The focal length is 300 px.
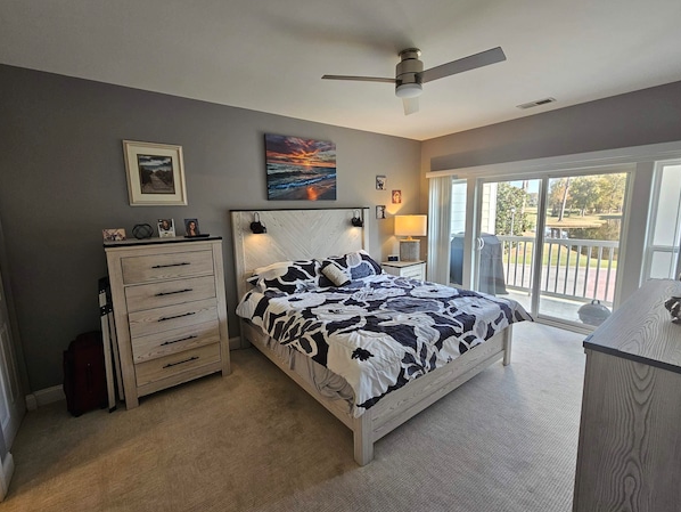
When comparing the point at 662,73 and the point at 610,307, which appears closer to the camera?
the point at 662,73

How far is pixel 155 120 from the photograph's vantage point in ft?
8.98

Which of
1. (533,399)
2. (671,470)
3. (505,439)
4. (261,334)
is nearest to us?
(671,470)

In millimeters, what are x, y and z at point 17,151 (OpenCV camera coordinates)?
(-2369, -770, 2219)

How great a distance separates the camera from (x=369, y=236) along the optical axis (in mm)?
4496

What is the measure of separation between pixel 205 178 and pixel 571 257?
4358 mm

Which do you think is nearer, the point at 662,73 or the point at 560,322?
the point at 662,73

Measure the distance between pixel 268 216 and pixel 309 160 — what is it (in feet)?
2.91

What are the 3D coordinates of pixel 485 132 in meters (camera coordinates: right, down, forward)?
(1.96, -1.67, 4.12)

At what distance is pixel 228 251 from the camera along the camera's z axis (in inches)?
128

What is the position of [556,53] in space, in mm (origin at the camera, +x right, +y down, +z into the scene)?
(1533, -1443, 2164)

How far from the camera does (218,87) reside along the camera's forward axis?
2.64m

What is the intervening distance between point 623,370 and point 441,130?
4008 millimetres

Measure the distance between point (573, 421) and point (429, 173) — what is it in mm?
3549

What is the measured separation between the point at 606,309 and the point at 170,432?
4.55 m

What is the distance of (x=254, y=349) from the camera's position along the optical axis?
3313 mm

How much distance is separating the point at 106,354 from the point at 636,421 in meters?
3.01

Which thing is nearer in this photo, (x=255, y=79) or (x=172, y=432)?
(x=172, y=432)

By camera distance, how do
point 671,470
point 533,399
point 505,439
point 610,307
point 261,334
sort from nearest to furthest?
point 671,470
point 505,439
point 533,399
point 261,334
point 610,307

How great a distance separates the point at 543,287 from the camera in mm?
4096

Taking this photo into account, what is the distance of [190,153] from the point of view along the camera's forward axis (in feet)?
9.65

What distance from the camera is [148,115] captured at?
2.70 meters

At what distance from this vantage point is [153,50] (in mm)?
2027
